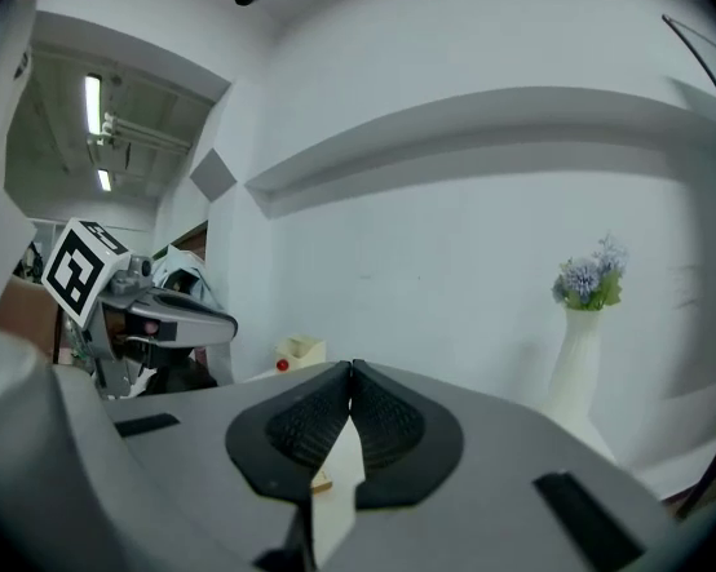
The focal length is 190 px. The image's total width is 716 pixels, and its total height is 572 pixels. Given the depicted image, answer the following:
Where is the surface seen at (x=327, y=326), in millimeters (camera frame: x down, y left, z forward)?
(157, 118, 755)

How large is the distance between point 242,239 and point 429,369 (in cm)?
95.7

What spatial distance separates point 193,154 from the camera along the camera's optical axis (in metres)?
1.710

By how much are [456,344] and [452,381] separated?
11.8cm

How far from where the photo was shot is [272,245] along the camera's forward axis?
0.929 metres

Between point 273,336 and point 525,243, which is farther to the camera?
point 273,336

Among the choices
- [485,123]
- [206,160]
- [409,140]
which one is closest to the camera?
[485,123]

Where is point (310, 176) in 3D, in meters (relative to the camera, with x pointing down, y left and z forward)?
(-0.491, 0.213, 0.781)

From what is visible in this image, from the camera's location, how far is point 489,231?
461 millimetres

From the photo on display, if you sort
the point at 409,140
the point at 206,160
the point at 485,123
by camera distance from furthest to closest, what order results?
the point at 206,160, the point at 409,140, the point at 485,123

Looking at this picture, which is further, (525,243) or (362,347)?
(362,347)

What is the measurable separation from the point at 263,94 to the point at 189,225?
4.519ft

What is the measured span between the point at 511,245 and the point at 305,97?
933 mm

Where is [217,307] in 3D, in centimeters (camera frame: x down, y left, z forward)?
(9.3, 53.2, 65.2)

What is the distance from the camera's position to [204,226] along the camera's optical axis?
1.317m

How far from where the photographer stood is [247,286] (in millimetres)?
884

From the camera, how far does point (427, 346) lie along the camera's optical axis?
0.564m

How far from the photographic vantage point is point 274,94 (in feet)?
2.302

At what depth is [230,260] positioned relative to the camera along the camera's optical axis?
2.649ft

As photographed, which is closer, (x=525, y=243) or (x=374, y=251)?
(x=525, y=243)

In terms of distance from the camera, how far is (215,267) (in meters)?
0.900

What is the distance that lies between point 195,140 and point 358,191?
2.964 m

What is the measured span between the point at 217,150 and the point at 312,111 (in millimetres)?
509
